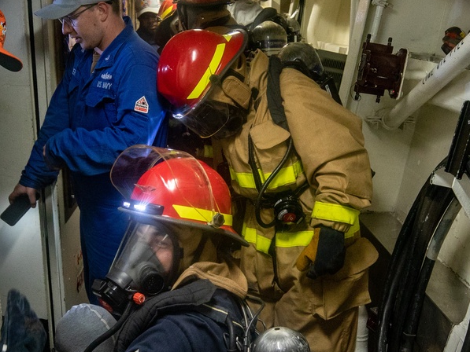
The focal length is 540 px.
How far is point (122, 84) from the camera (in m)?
1.783
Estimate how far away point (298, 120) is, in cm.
163.2
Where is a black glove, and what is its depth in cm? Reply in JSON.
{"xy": [18, 339], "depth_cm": 112.5}
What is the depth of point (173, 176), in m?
1.335
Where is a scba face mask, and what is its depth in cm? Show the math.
Location: (140, 265)
Edge pixels: (106, 306), (168, 230)
Size in pixels = sqrt((168 - 106)^2 + (306 - 230)^2) = 98 px
Physical size: about 23.1 cm
Distance = focal length * physical size / size in pixels = 540 * 23.1 / 98 = 127.3 cm
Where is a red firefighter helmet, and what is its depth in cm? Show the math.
Location: (173, 189)
Edge pixels: (115, 163), (246, 243)
Size in pixels = sqrt((246 - 115)^2 + (243 - 163)^2) = 153 px
Physical size: about 38.3 cm
Distance = focal length * physical size / size in pixels = 540 * 38.3 / 153 = 135.2 cm
